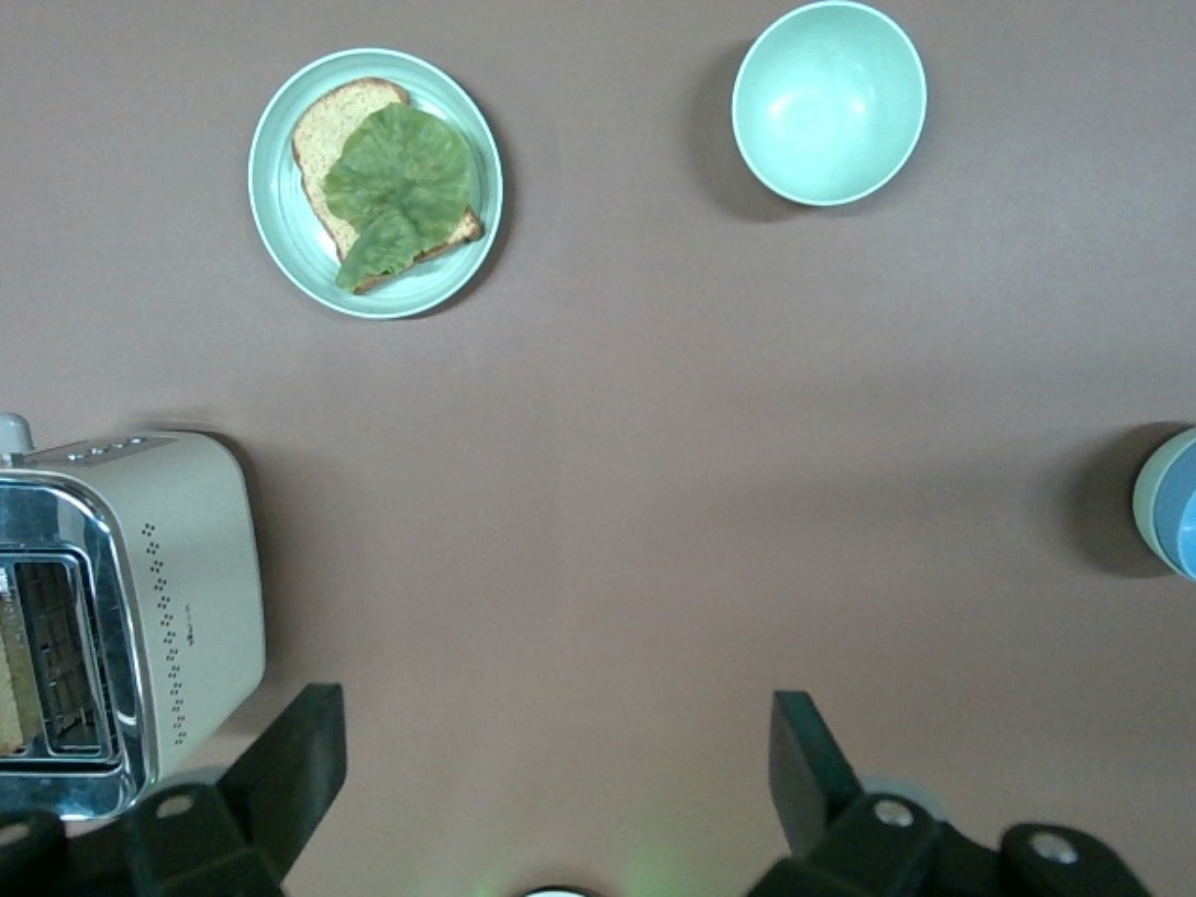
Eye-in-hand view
If the left and right halves of the photo were swapped, would the lettuce end up in the right half?
1) yes
2) no
1) yes

If you faced the camera, which of your ears, left or right, would be farther from the green bowl near (x=828, y=101)?
1) left
2) right
2) right

